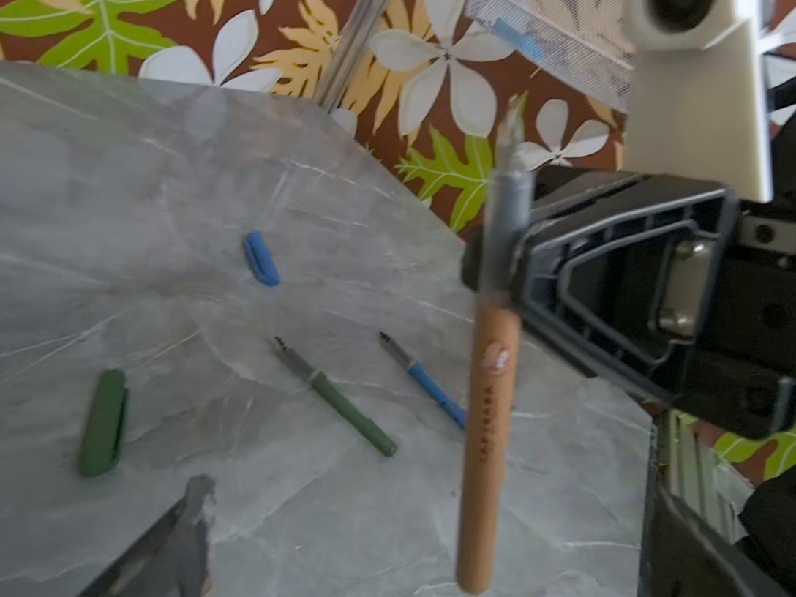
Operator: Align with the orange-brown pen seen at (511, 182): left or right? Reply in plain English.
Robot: With respect to the fingers, the orange-brown pen seen at (511, 182) is located on the right.
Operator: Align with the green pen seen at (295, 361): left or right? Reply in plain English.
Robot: With respect to the fingers, the green pen seen at (295, 361) is located on the left.
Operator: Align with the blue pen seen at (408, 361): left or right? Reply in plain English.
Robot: With respect to the fingers, the blue pen seen at (408, 361) is located on the left.
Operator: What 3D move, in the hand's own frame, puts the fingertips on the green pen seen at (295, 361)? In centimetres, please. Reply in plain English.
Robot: Using the gripper's own axes, the move from the fingertips to the green pen seen at (295, 361) is 9.7 centimetres left, 15.3 centimetres down and 24.1 centimetres forward.
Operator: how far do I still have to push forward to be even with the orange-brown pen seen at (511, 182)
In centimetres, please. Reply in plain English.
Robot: Along the tool axis, the orange-brown pen seen at (511, 182) sits beyond the tool tip by 4.6 centimetres.
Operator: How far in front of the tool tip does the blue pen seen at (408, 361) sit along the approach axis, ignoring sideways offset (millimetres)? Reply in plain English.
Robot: For the fingertips to be even with the blue pen seen at (408, 361), the arm must advance 304 millimetres.
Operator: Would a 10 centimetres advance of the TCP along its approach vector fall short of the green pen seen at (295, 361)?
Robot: Yes
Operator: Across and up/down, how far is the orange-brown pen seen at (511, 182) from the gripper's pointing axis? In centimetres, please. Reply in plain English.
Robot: The sideways and vertical offset from the gripper's axis to the orange-brown pen seen at (511, 182) is 2.1 centimetres right and 5.0 centimetres up.
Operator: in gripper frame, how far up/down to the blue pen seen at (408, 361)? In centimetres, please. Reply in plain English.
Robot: The up/down move of the end effector in its own frame that lines it up with the blue pen seen at (408, 361) is 20.4 centimetres down.
